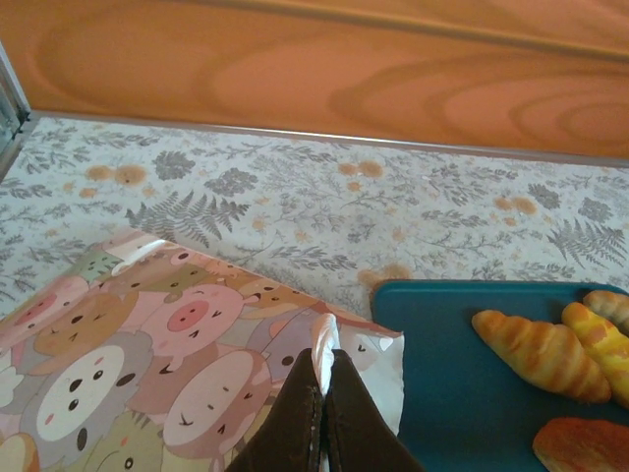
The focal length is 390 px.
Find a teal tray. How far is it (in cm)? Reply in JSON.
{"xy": [473, 417], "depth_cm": 39.0}
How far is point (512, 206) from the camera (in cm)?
61.7
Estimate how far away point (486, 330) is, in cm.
43.6
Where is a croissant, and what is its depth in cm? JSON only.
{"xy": [543, 351], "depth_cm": 40.0}
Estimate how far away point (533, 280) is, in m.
0.525
